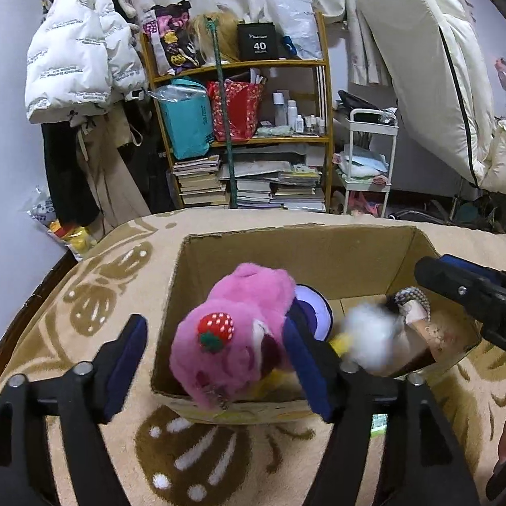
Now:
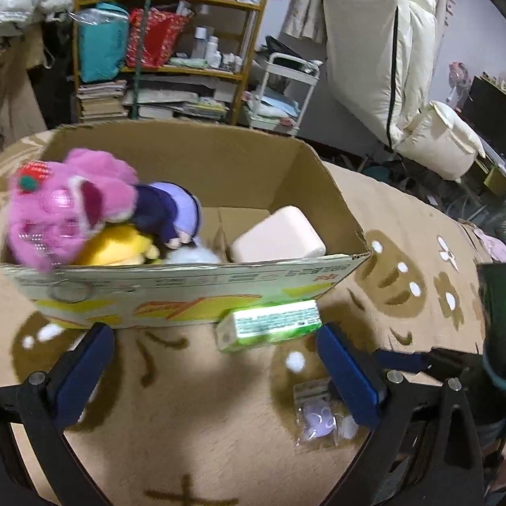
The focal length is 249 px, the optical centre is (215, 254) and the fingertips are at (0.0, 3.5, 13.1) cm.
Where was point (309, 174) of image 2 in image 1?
[422, 259]
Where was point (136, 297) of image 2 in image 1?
[281, 410]
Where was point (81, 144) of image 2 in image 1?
[208, 253]
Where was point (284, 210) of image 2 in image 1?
[406, 305]
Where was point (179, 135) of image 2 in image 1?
[301, 238]
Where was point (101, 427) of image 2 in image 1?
out of view
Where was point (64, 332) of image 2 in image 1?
[194, 425]
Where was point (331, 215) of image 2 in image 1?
[446, 303]
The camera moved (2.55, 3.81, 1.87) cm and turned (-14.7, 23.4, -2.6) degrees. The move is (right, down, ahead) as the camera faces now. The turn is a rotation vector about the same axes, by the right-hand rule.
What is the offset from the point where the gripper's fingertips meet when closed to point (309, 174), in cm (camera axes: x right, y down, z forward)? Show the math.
In image 1: (422, 259)
Lens distortion: too large to triangulate
Depth ≈ 22.9 cm
Right of the camera ≈ 9.4 cm
Down from the camera ≈ -8.1 cm
From the fingertips = (right, down, depth) - fingertips = (9.4, -8.1, 22.9) - (0.0, 3.5, 13.1) = (9.4, -11.6, 9.8) cm
Between the fingers? no
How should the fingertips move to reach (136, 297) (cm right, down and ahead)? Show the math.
In image 1: (281, 410)
Lens distortion: too large to triangulate
Depth ≈ 14.3 cm
Right of the camera ≈ -4.8 cm
Down from the camera ≈ 2.6 cm
From the fingertips = (right, down, depth) - fingertips = (-4.8, 2.6, 14.3) - (0.0, 3.5, 13.1) = (-4.8, -0.9, 1.2) cm
Between the fingers? maybe
